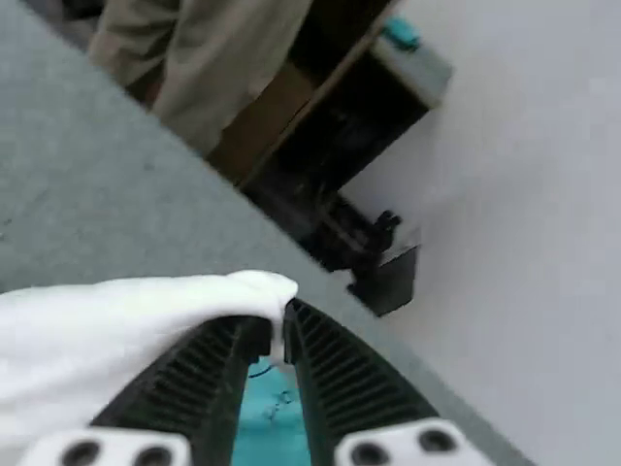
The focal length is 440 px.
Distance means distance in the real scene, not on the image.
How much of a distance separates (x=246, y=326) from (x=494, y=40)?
1.389 m

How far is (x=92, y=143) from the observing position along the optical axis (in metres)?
0.449

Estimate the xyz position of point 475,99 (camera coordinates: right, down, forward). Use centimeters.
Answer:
(51.2, -38.3, 132.6)

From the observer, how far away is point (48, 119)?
43.2cm

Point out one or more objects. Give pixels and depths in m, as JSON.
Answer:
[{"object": "white shirt", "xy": [97, 341], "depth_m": 0.115}, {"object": "folded teal shirt", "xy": [266, 397], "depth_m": 0.389}]

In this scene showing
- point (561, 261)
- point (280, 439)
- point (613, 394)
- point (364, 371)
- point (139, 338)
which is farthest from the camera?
point (561, 261)

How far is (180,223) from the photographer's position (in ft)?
1.511

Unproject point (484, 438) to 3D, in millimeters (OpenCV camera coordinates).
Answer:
(230, 270, 566)

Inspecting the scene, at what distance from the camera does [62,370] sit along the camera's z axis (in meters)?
0.116

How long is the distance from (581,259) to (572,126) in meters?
0.416

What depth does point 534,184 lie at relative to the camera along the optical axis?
109.7 centimetres

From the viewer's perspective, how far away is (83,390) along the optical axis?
11.8 cm

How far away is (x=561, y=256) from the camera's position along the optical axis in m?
0.887

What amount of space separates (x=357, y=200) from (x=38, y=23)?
127.9cm

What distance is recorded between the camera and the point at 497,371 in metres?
0.852

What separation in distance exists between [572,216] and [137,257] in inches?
34.74

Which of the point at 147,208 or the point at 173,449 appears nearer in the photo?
the point at 173,449
